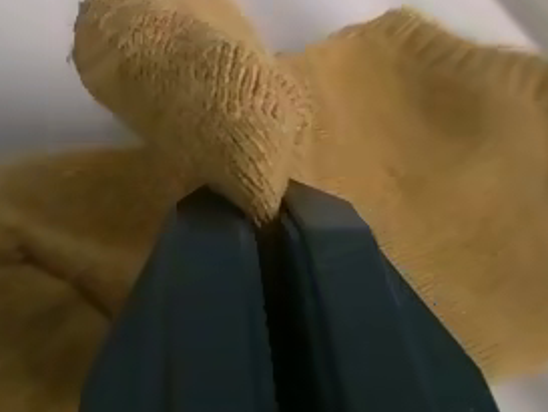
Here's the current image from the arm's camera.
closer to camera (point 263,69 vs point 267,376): point 267,376
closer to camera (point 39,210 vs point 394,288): point 394,288
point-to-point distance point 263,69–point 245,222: 2.3 centimetres
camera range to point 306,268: 7.4 centimetres
